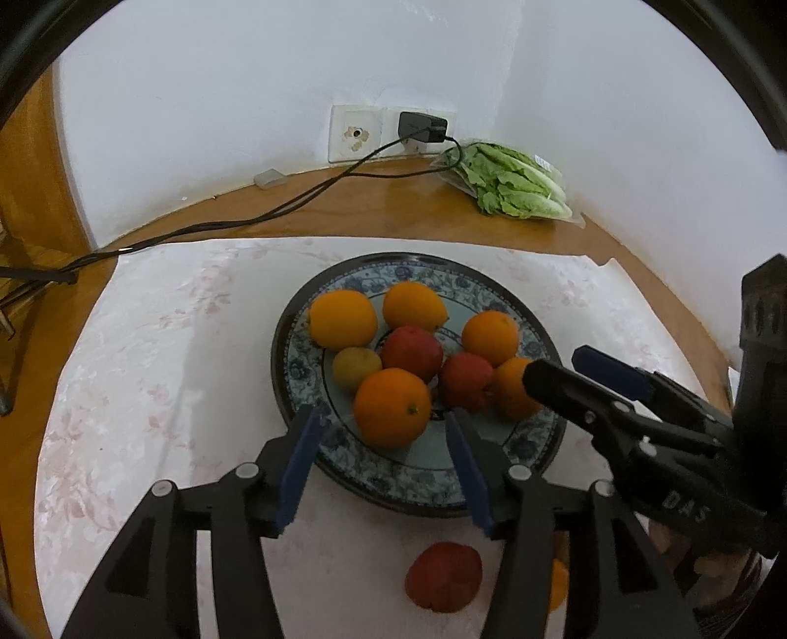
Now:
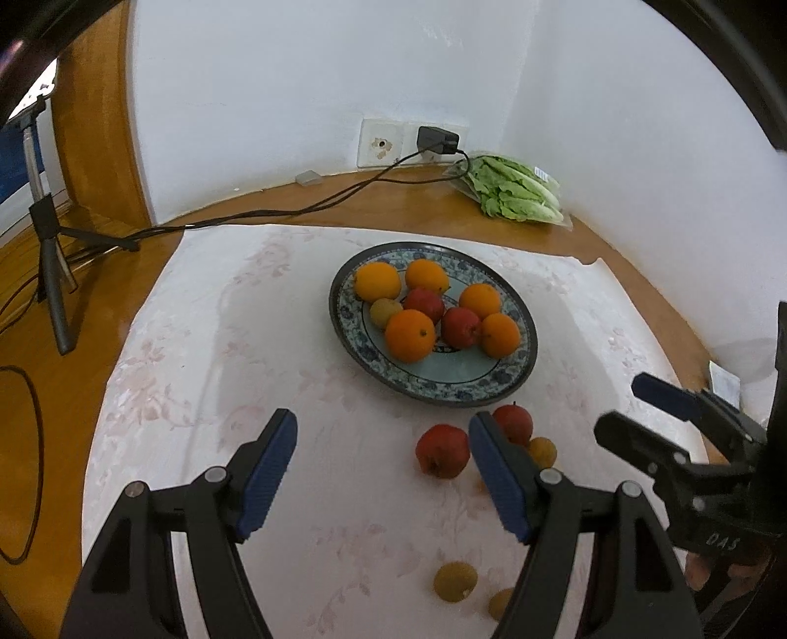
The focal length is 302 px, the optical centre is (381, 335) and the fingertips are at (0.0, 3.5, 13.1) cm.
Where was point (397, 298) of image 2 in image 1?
[372, 342]
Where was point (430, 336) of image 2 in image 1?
[423, 411]
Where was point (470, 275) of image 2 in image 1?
[473, 294]
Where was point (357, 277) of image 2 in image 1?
[313, 315]
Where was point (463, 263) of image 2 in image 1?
[462, 278]
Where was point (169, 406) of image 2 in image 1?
[92, 501]
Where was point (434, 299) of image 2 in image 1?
[427, 344]
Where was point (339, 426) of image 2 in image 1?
[295, 544]
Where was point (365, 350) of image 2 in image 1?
[326, 430]
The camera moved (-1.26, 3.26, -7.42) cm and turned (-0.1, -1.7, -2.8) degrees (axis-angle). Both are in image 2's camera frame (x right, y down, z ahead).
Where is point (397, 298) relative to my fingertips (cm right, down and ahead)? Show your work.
Match in image 1: (372, 342)
Lens distortion: small
Corrected for the turn = (372, 342) rotated by (0.1, 1.7, 2.8) degrees = (381, 341)
Parallax in y = 341 − 298 = 43 px
Pixels from centre = 341 − 335 = 6 px
Depth = (focal length × move down − pixels from centre × move ahead) / parallax = (302 × 3.26 − 6 × (-7.42)) / 43 = (984.52 − (-44.52)) / 43 = 1029.04 / 43 = 23.9 cm
Right of the camera = (x − centre x) × depth / focal length = (397 − 381) × 23.9 / 302 = 1.3 cm
Down from the camera = (y − centre y) × depth / focal length = (298 − 335) × 23.9 / 302 = -2.9 cm
From the fingertips = (right, down, depth) − fingertips = (1.3, -2.9, 23.9) − (0.0, 3.5, 13.1) = (1.3, -6.4, 10.8) cm
Would the fingertips close on that exact spot? no
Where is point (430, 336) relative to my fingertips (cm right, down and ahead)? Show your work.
Match in image 1: (423, 411)
Lens distortion: small
Corrected for the turn = (423, 411) rotated by (0.1, 1.7, 2.8) degrees = (428, 413)
Parallax in y = 413 − 336 = 77 px
Pixels from centre = 413 − 335 = 78 px
Depth = (focal length × move down − pixels from centre × move ahead) / parallax = (302 × 3.26 − 78 × (-7.42)) / 77 = (984.52 − (-578.76)) / 77 = 1563.28 / 77 = 20.3 cm
Right of the camera = (x − centre x) × depth / focal length = (430 − 381) × 20.3 / 302 = 3.3 cm
Down from the camera = (y − centre y) × depth / focal length = (336 − 335) × 20.3 / 302 = 0.1 cm
From the fingertips = (right, down, depth) − fingertips = (3.3, 0.1, 20.3) − (0.0, 3.5, 13.1) = (3.3, -3.4, 7.2) cm
Would the fingertips close on that exact spot? no
